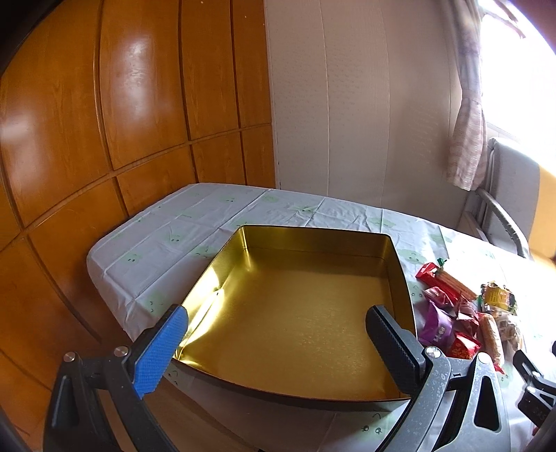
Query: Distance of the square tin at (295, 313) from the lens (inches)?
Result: 11.2 inches
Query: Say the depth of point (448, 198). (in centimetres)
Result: 103.3 centimetres
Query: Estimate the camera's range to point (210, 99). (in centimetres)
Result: 82.3 centimetres
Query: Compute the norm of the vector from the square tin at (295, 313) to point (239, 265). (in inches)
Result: 5.7 inches
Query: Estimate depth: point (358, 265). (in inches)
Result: 13.8 inches
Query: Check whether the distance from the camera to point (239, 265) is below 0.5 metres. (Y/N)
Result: Y
